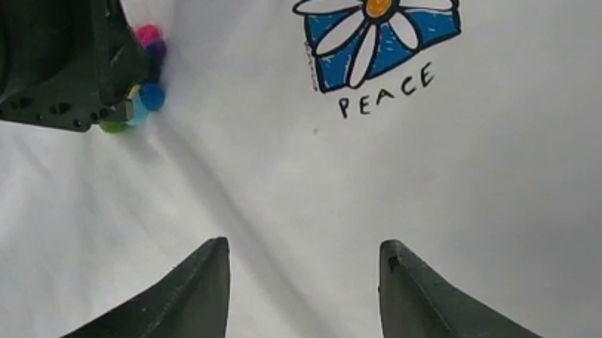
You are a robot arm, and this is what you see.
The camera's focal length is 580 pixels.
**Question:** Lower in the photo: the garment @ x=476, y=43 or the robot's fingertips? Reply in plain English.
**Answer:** The robot's fingertips are lower in the photo.

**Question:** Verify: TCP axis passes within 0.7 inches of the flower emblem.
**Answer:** no

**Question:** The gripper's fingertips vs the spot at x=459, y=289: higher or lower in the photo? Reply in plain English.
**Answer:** In the photo, the gripper's fingertips appear higher than the spot at x=459, y=289.

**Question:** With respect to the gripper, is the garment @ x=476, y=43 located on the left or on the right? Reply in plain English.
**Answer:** Looks like right.

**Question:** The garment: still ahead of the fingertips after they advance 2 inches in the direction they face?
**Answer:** yes

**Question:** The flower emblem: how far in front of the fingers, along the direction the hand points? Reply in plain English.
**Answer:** 6.1 inches or so.

